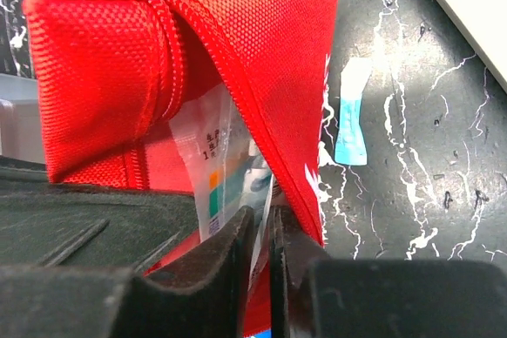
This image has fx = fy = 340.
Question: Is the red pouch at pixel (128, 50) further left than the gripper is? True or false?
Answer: True

